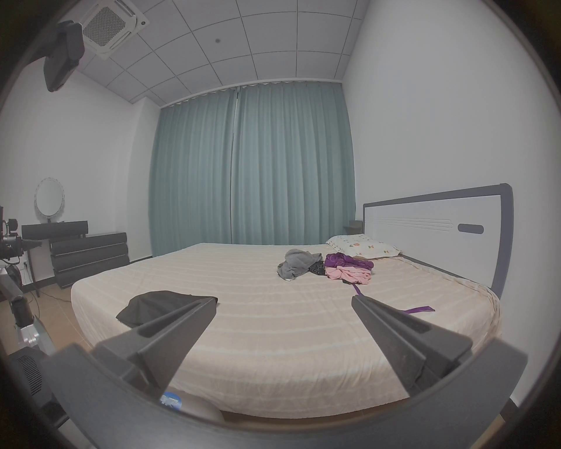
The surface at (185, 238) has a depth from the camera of 2.084m.
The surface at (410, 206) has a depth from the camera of 0.861m.
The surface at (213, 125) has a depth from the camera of 1.973m.
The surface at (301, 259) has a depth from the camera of 0.837m.
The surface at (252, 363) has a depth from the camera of 0.268m.
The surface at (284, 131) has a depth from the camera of 1.915m.
